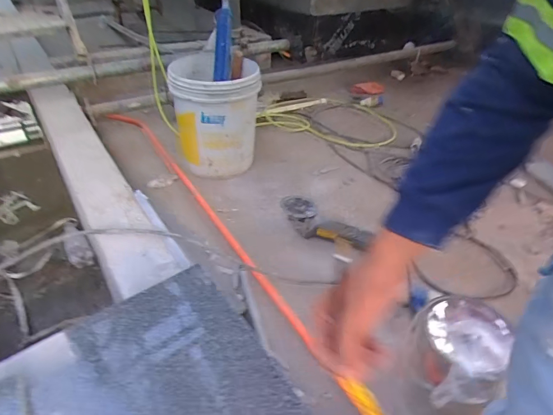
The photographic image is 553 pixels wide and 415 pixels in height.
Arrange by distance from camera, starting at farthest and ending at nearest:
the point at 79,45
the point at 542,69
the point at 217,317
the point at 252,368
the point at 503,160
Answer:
1. the point at 79,45
2. the point at 217,317
3. the point at 252,368
4. the point at 503,160
5. the point at 542,69

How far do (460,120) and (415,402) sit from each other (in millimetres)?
618

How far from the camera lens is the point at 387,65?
7.033 ft

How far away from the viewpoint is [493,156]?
1.133 ft

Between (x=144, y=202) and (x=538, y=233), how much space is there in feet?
3.81

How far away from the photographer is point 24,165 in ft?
4.10

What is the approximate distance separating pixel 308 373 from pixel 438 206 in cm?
53.5

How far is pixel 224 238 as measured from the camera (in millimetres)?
1067

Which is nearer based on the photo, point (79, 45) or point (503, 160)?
point (503, 160)

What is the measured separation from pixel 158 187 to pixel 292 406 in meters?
0.92

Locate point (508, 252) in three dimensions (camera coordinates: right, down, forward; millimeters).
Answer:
(652, 125, 1069)

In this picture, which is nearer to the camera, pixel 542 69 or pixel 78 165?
pixel 542 69

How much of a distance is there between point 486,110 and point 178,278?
1.581 ft

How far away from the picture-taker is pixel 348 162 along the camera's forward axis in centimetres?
145.6

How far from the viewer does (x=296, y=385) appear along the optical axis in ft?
2.45

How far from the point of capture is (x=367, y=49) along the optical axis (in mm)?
2552

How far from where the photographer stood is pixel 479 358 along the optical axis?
2.016 ft

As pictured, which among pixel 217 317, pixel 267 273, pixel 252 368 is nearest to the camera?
pixel 252 368

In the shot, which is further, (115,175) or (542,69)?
(115,175)

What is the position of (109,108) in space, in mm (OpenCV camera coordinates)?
(-613, -363, 1397)

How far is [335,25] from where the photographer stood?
2318 mm

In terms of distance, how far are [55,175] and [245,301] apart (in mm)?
839

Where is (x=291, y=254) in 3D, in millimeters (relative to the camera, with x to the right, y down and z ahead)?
(42, 128, 1044)
